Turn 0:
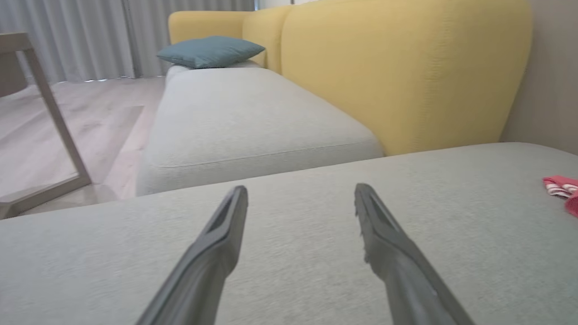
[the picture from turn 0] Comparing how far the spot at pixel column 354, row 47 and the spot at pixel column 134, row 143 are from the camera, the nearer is the spot at pixel column 354, row 47.
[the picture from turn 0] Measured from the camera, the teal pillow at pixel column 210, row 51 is 152.3 centimetres away.
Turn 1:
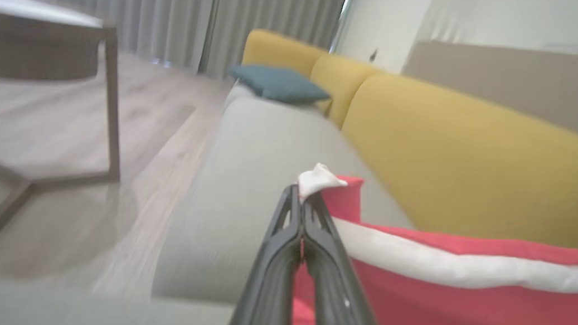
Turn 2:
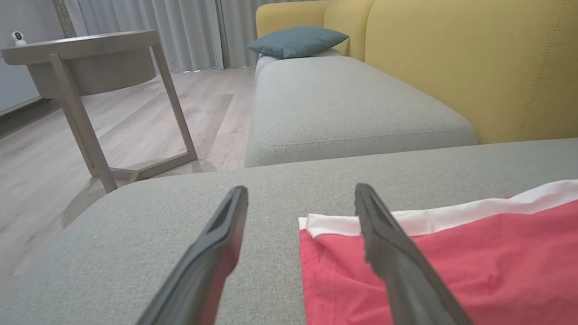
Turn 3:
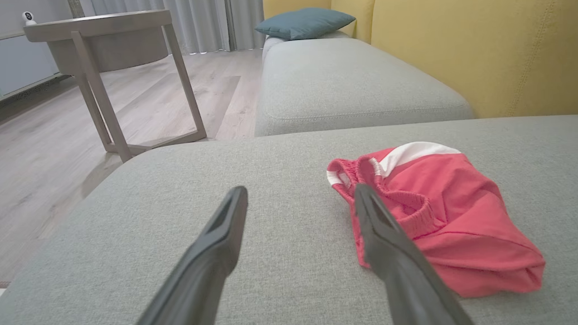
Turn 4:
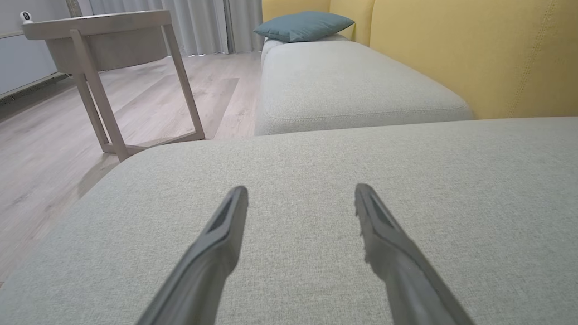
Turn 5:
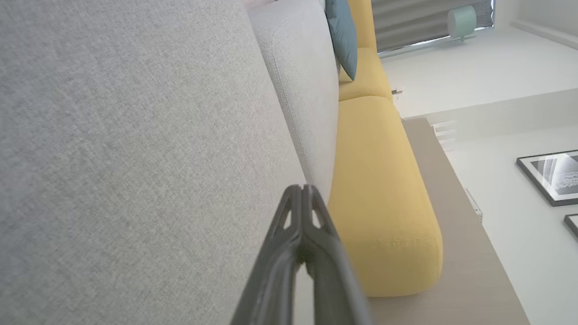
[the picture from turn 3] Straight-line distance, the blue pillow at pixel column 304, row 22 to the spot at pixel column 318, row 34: 11.2 centimetres.
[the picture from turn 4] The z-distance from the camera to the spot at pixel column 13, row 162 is 128.1 centimetres.
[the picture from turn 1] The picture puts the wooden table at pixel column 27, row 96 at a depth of 147.0 centimetres.
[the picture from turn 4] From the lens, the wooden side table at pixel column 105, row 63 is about 86.6 centimetres away.
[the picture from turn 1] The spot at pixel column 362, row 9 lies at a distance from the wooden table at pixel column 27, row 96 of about 264.5 centimetres.
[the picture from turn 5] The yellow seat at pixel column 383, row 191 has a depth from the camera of 92.3 centimetres.
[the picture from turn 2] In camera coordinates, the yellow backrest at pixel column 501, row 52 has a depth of 59.0 centimetres.
